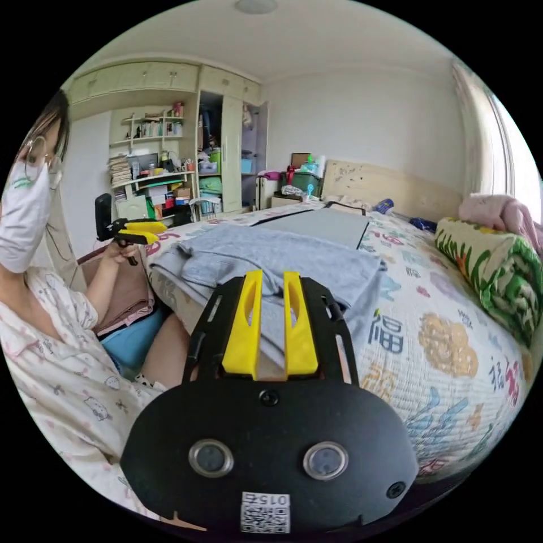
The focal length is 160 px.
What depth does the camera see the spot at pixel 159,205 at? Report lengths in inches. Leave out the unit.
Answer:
97.9
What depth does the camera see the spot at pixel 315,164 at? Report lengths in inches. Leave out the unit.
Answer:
96.6
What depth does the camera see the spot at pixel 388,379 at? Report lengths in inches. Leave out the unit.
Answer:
8.4
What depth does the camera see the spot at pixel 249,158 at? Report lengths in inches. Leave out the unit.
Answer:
129.1
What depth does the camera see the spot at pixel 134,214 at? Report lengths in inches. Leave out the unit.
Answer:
76.8
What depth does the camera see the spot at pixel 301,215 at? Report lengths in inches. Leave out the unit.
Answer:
49.2
